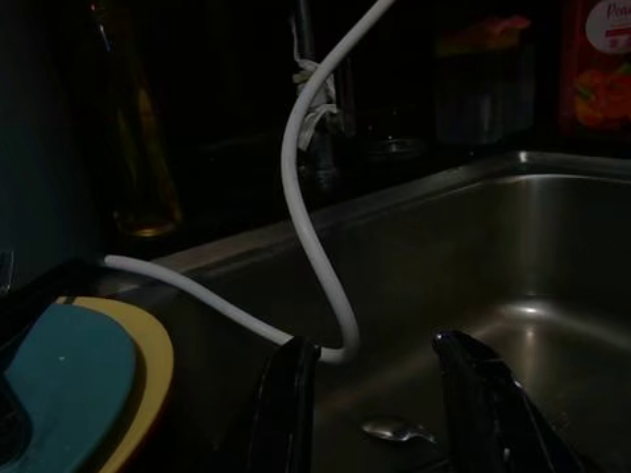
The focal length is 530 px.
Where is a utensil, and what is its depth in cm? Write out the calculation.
Pixel: (384, 427)
Endpoints: (361, 425), (430, 433)
Apparent size = √((430 − 361)² + (433 − 425)²) = 69 px
True size ≈ 7.1 cm
Depth = focal length × true size ÷ apparent size = 530 × 7.1 ÷ 69 = 54.5 cm
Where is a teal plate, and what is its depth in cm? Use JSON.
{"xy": [70, 374], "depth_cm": 22.1}
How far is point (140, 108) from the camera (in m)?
0.440
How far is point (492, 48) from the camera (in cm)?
61.1
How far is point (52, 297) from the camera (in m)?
0.283
